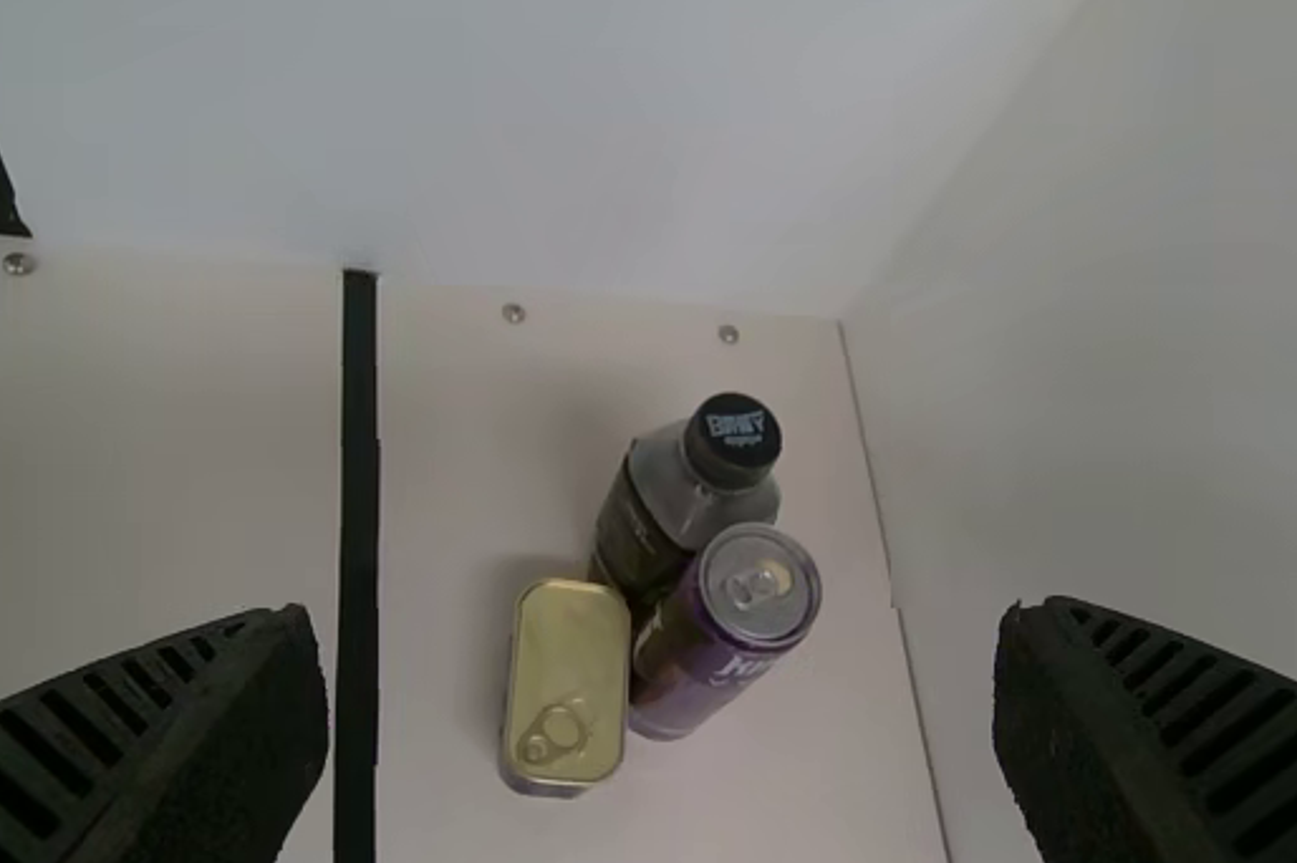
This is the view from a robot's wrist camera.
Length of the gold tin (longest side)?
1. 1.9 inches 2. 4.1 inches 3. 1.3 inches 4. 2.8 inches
2
